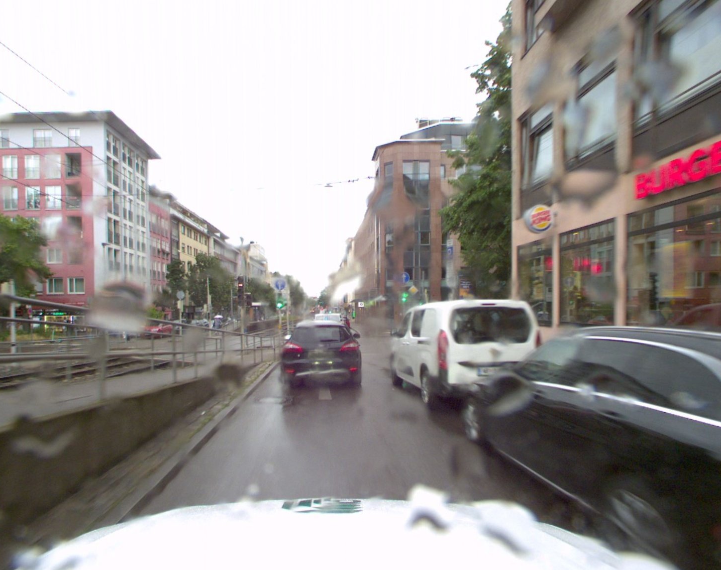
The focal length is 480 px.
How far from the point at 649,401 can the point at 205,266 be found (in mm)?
72788

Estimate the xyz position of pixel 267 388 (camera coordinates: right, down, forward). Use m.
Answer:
(-2.04, 2.19, 10.03)

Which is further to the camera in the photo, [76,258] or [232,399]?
[76,258]

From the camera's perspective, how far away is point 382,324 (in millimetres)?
47204

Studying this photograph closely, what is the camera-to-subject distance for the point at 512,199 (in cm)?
1463

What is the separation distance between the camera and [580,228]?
36.2ft

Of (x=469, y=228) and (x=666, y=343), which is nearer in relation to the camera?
(x=666, y=343)

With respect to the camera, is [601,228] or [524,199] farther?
[524,199]

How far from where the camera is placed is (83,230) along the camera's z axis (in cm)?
4371

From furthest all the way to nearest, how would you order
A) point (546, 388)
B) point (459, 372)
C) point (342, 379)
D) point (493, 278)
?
1. point (493, 278)
2. point (342, 379)
3. point (459, 372)
4. point (546, 388)

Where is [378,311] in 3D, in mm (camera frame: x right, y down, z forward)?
(1495, 2864, 50513)

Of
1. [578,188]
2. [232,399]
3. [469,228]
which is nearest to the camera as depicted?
[232,399]

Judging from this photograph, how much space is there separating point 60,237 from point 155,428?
152 feet

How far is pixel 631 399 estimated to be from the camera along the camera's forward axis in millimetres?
2995

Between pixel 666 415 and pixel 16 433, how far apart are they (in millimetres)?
3940

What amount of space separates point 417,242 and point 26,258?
3286 centimetres

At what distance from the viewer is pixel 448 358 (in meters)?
7.65

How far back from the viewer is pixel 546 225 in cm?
1196

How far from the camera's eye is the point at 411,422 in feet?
22.7

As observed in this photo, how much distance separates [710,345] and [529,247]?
12.1 m

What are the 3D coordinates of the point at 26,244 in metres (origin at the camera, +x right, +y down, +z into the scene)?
(-26.20, -3.12, 35.49)

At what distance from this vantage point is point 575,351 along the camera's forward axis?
373 cm

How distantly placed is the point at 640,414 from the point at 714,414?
1.28 feet
